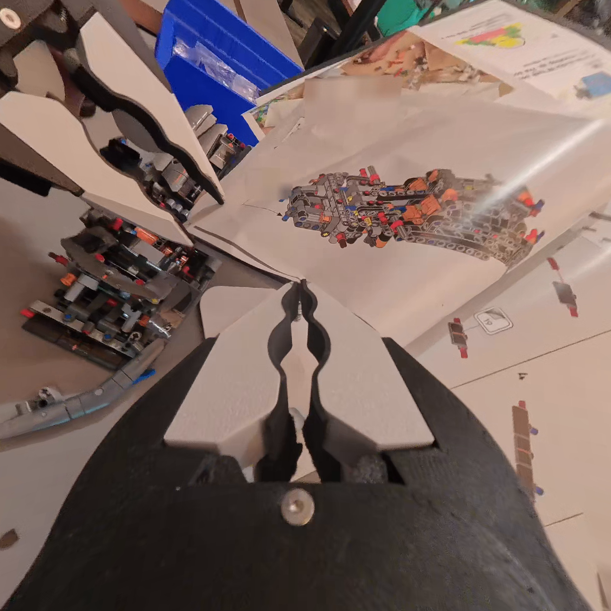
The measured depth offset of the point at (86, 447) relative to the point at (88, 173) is 6.8 cm.
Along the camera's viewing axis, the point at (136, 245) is 25.7 cm out.
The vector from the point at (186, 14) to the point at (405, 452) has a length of 63.3 cm.
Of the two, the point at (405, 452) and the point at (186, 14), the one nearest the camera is the point at (405, 452).
